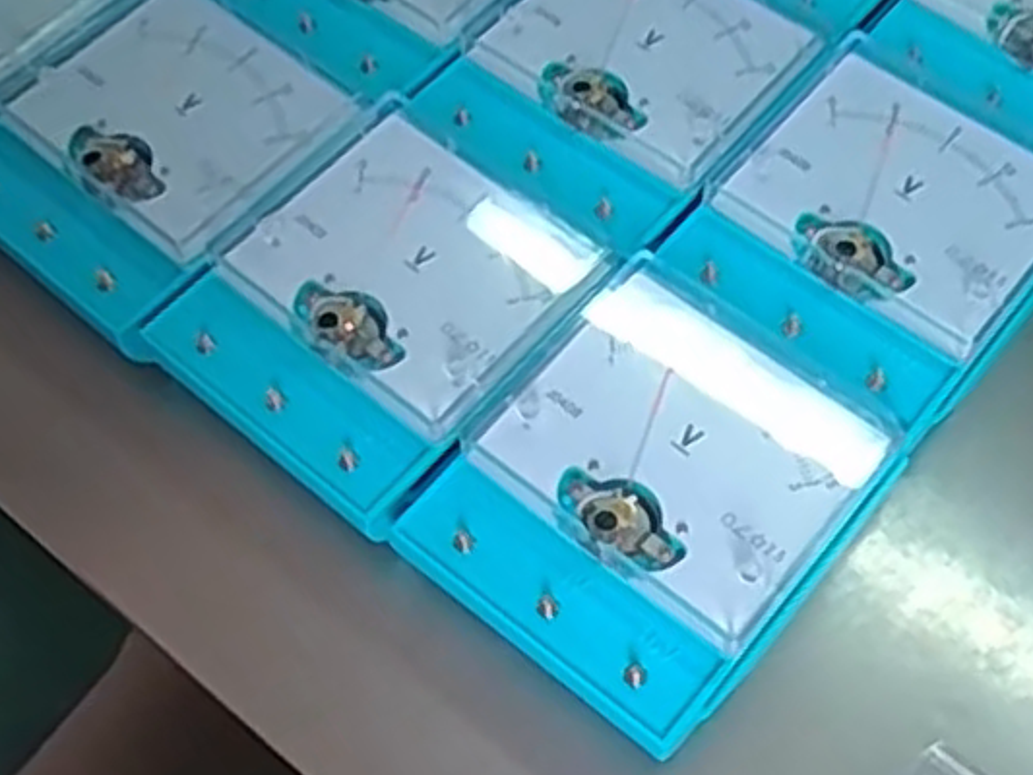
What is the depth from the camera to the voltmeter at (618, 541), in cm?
34.4
